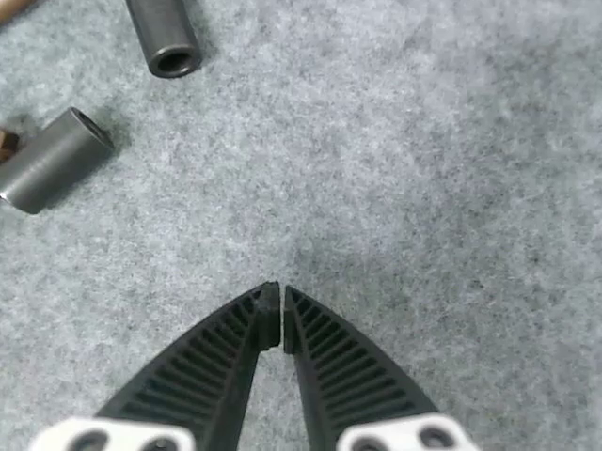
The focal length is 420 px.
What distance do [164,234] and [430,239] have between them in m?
0.088

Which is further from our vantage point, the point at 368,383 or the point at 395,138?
the point at 395,138

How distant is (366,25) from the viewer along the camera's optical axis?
146mm

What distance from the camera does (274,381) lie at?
137mm

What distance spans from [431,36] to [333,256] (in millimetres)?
82

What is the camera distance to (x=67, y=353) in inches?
5.52

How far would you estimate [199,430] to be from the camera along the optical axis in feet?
0.253

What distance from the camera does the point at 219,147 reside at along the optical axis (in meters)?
0.145

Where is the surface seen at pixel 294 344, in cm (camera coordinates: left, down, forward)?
(0.4, 3.2, 11.3)

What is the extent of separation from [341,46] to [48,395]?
152 mm

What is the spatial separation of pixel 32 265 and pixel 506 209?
15.9 centimetres

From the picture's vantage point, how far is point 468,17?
145mm

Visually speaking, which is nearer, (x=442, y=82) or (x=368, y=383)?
(x=368, y=383)

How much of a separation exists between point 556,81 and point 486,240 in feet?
0.191

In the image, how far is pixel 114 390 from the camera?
0.139 m

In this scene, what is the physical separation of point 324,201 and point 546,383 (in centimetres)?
9.0

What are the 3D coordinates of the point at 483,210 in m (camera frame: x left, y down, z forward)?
(-0.057, -0.005, 0.139)

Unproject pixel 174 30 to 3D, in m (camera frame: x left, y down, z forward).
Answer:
(0.043, -0.062, 0.135)

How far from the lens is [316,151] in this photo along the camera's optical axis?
5.63 inches

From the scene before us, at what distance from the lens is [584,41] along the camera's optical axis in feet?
0.466
